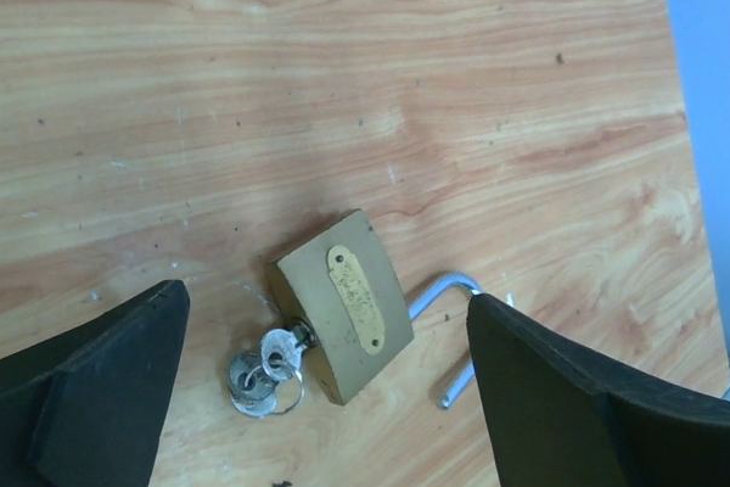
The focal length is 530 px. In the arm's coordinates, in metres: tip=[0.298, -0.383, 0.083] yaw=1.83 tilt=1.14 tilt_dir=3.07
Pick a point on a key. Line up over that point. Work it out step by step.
Key: at (282, 346)
Going straight down, the gripper lands at: (229, 304)
Gap right in the picture ~ 0.017 m
Gap up in the picture ~ -0.016 m
Picture right, in the arm's axes = (cos(yaw), sin(yaw)) = (cos(1.83), sin(1.83)) = (-0.256, 0.967)
Picture up, in the arm's axes = (-sin(yaw), cos(yaw)) = (-0.967, -0.256)
Move = gap right * picture right + gap up * picture up = 0.017 * (-0.256, 0.967) + (-0.016) * (-0.967, -0.256) = (0.011, 0.021) m
Target = tip + move = (0.298, -0.383) + (0.011, 0.021) = (0.309, -0.362) m
Length of the move = sqrt(0.011**2 + 0.021**2) = 0.024 m
Already lined up (within 0.02 m)? 0.024 >= 0.02, so no
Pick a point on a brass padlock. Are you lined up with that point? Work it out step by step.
Brass padlock: at (336, 286)
Going straight down, the gripper lands at: (229, 304)
Gap right in the picture ~ 0.036 m
Gap up in the picture ~ 0.008 m
Picture right, in the arm's axes = (cos(yaw), sin(yaw)) = (cos(1.83), sin(1.83)) = (-0.256, 0.967)
Picture up, in the arm's axes = (-sin(yaw), cos(yaw)) = (-0.967, -0.256)
Move = gap right * picture right + gap up * picture up = 0.036 * (-0.256, 0.967) + 0.008 * (-0.967, -0.256) = (-0.017, 0.033) m
Target = tip + move = (0.298, -0.383) + (-0.017, 0.033) = (0.281, -0.350) m
Length of the move = sqrt((-0.017)**2 + 0.033**2) = 0.037 m
Lined up (within 0.02 m)? 0.037 >= 0.02, so no
